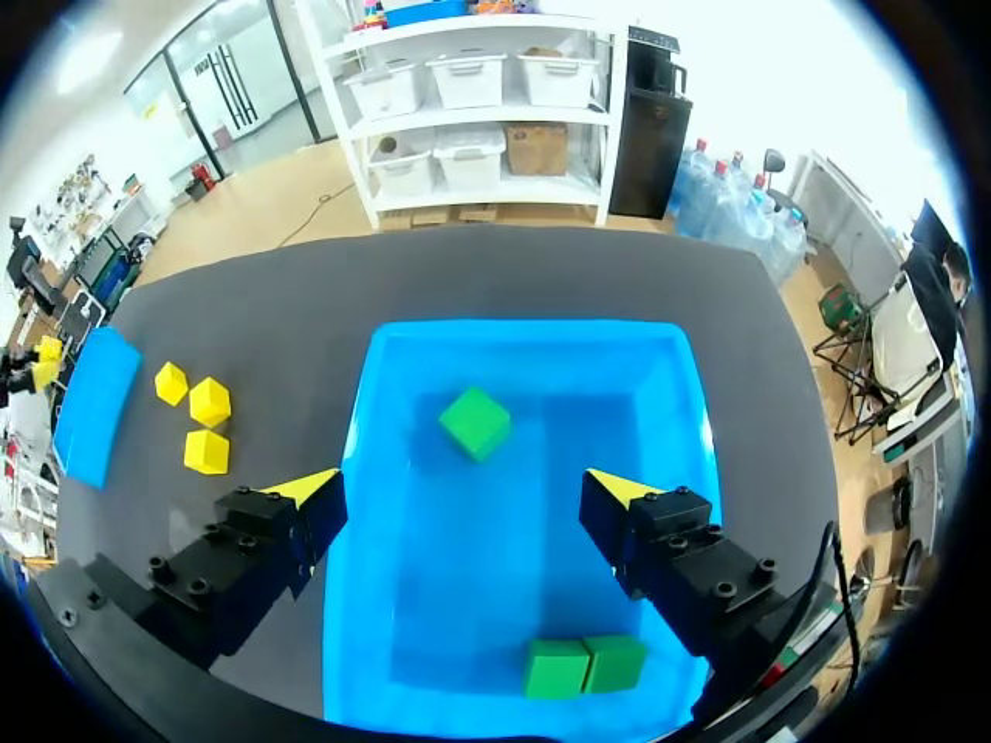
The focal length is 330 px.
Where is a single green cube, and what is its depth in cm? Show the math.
Position in the image: (476, 423)
Edges: (456, 443), (498, 402)
Apparent size = √((498 − 456)² + (443 − 402)²) = 59 px
Physical size ≈ 3.3 cm
Depth = focal length × physical size ÷ apparent size = 330 × 3.3 ÷ 59 = 18.5 cm
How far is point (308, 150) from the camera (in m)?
2.333
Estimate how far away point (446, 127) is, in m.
1.231
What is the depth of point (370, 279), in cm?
29.3
